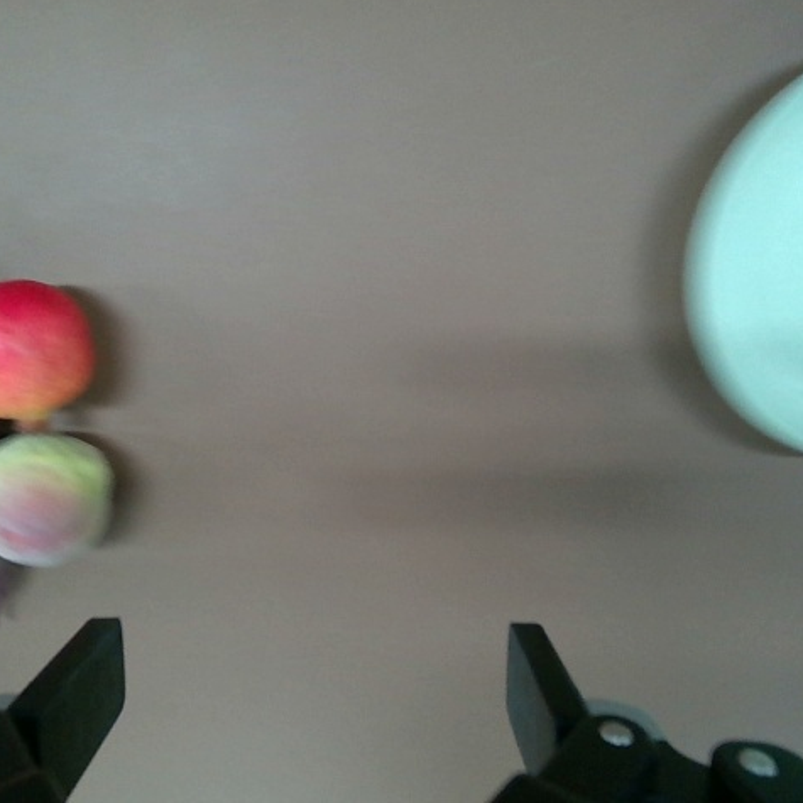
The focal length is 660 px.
For the fingertips to be even with the plate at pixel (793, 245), the arm must advance 8.0 inches.
Straight-line range from the fingertips to the red fruit at pixel (12, 338): 10.2 inches.
The lateral correction needed for the plate is to the right.
Going by the hand-eye camera, the hand must shift toward the plate up.
